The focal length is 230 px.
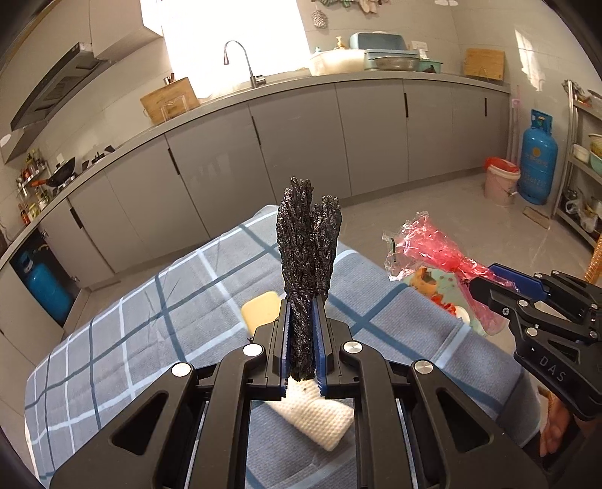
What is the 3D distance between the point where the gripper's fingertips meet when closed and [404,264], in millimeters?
91

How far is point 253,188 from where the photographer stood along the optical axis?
1148 millimetres

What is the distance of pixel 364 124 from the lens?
1.044 meters

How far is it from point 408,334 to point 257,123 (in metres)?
1.036

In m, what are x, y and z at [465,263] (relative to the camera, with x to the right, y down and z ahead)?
(0.129, 0.012, 0.145)

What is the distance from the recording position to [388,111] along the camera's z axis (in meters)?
1.014

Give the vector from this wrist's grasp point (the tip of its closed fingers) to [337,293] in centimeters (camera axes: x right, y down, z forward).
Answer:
(5.2, 2.7, 16.6)

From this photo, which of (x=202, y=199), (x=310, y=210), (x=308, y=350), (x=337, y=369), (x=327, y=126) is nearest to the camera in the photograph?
(x=337, y=369)

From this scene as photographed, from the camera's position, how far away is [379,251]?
1.031 meters

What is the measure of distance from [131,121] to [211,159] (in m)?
0.926

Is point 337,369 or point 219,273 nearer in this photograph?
point 337,369

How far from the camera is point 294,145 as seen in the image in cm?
105.8

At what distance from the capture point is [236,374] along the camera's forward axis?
6.1 centimetres

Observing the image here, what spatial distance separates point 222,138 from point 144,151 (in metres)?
0.411

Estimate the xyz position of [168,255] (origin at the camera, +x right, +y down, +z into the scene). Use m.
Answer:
(-0.799, 0.051, 1.277)

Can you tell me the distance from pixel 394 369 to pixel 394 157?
1.359m

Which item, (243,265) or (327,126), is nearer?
(243,265)

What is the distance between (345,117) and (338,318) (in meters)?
1.057

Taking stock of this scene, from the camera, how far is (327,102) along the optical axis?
0.950 m

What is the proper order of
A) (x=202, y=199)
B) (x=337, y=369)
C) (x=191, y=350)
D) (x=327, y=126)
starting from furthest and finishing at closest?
(x=202, y=199) → (x=327, y=126) → (x=191, y=350) → (x=337, y=369)

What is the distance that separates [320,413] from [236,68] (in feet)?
5.429

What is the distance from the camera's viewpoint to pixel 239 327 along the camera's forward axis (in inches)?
11.27

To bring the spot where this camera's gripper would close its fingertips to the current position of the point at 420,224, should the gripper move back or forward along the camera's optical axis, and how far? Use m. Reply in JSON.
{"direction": "forward", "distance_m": 0.038}

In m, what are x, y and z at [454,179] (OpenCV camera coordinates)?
(1.139, -0.495, 1.368)

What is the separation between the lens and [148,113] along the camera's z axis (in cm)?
109.2

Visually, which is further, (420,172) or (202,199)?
(420,172)

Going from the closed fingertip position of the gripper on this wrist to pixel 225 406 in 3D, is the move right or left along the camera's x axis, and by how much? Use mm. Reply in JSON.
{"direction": "left", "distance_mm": 18}
